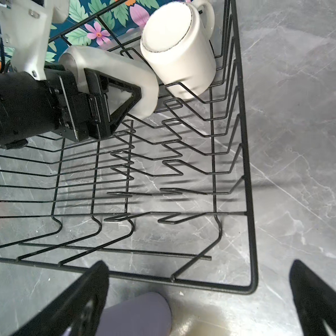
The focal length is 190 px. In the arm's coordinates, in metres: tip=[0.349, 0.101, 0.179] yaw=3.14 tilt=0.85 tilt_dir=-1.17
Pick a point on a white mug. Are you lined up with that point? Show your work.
White mug: pixel (101, 63)
Where the gripper would land, going straight down: (247, 243)
Offset right in the image ≈ -0.119 m
Offset up in the image ≈ 0.180 m
Image right, in the arm's axes = (cos(yaw), sin(yaw)) = (cos(3.14), sin(3.14)) = (-1.000, 0.002)
Image up, in the arm's axes = (-sin(yaw), cos(yaw)) = (-0.002, -1.000)
Move = offset right × image right + offset up × image up = -0.119 × (-1.000, 0.002) + 0.180 × (-0.002, -1.000) = (0.119, -0.180) m
New position = tip + move = (0.349, 0.101) + (0.119, -0.180) = (0.468, -0.079) m
Length of the move = √(0.119² + (-0.180)²) = 0.216 m
Lined up (within 0.02 m)? 0.216 ≥ 0.02, so no
